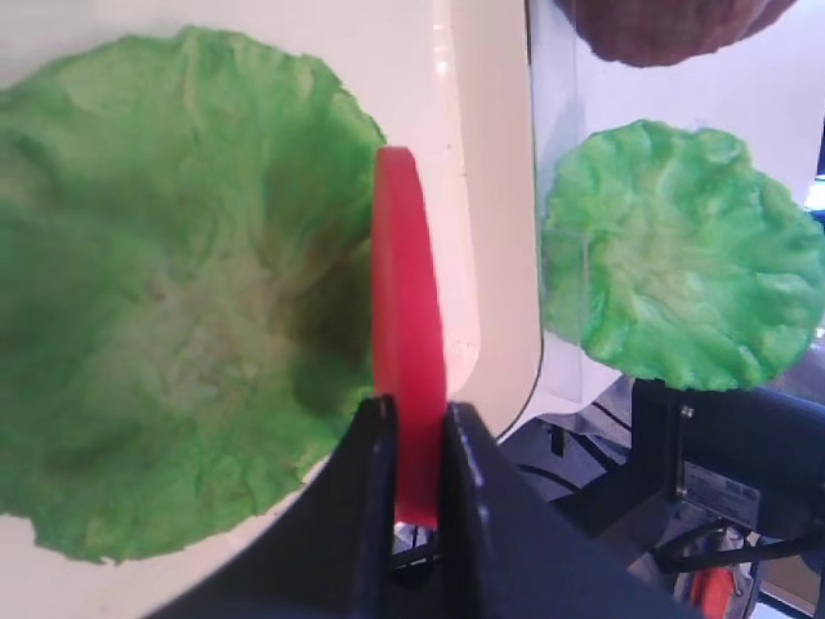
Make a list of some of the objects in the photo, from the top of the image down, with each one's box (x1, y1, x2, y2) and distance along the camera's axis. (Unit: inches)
- green lettuce leaf: [0, 27, 384, 561]; 5.3 in
- green lettuce leaf: [541, 120, 825, 391]; 10.3 in

